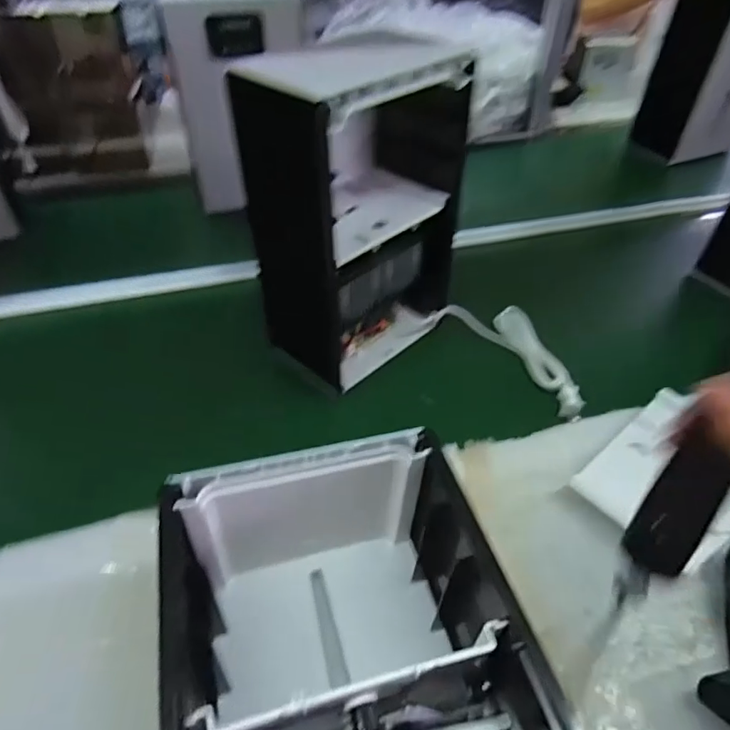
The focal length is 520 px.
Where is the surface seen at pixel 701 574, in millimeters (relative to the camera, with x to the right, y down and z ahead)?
(307, 192, 478)

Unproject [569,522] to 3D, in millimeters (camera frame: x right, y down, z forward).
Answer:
(194, 149, 496)

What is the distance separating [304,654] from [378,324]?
1.359 feet

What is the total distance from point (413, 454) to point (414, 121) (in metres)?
0.389

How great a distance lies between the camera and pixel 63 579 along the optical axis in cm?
46.4

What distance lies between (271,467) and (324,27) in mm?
1157

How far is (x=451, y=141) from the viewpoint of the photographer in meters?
0.574

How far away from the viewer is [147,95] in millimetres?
1126

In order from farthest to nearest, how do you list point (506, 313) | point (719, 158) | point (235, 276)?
point (719, 158), point (235, 276), point (506, 313)

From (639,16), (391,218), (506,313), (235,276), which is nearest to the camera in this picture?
(391,218)

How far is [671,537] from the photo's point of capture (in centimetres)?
28.9

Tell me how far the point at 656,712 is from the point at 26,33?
1.459 metres

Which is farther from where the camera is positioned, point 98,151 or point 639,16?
point 639,16

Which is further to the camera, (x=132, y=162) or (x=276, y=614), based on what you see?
(x=132, y=162)

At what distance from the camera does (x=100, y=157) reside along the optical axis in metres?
1.185

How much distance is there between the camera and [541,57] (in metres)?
1.237

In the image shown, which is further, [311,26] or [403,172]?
[311,26]

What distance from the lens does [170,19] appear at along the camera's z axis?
2.565 feet

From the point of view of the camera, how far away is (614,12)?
5.694 feet

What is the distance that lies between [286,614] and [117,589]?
157 mm

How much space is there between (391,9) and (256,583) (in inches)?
51.25

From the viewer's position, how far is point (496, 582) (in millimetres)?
336

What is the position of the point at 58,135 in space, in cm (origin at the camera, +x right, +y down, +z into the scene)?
(-68.9, -51.6, 117.6)
